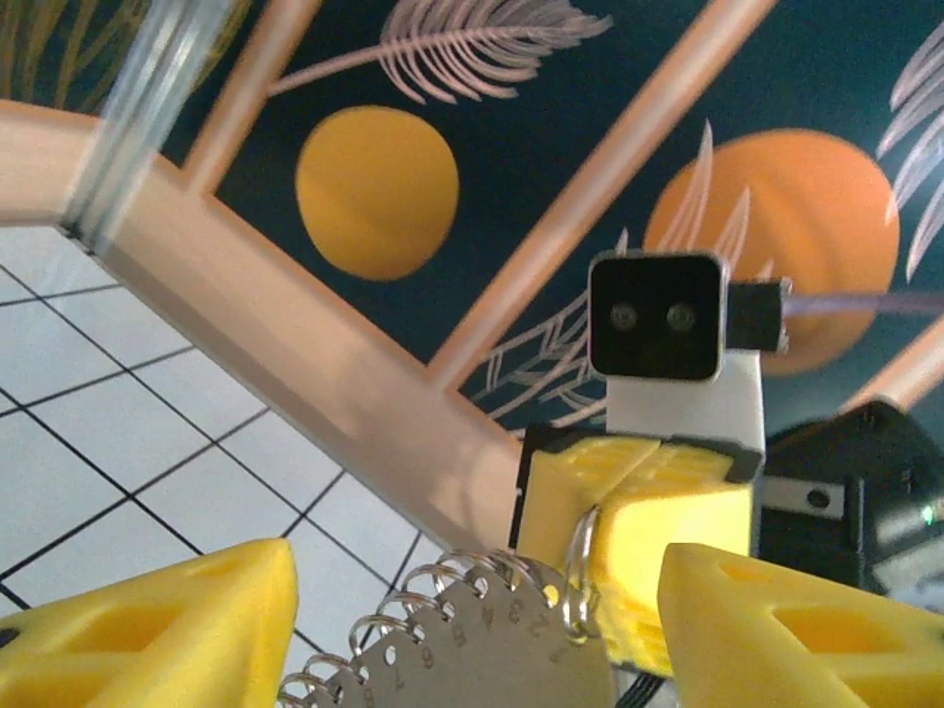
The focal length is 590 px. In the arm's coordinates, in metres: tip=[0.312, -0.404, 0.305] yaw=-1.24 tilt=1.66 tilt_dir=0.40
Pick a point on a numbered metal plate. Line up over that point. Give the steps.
Numbered metal plate: at (487, 648)
Going straight down, the gripper lands at: (382, 674)
Error right in the picture ≈ 0.014 m
Error up in the picture ≈ 0.004 m
Picture right, in the arm's axes = (cos(yaw), sin(yaw)) = (cos(-1.24), sin(-1.24)) = (0.325, -0.946)
Picture up, in the arm's axes = (-sin(yaw), cos(yaw)) = (0.946, 0.325)
Move = error right × picture right + error up × picture up = 0.014 × (0.325, -0.946) + 0.004 × (0.946, 0.325) = (0.008, -0.012) m
Target = tip + move = (0.312, -0.404) + (0.008, -0.012) = (0.320, -0.416) m
Distance to move = √(0.008² + (-0.012)²) = 0.014 m
Already lined up (within 0.02 m)? 0.014 < 0.02, so yes
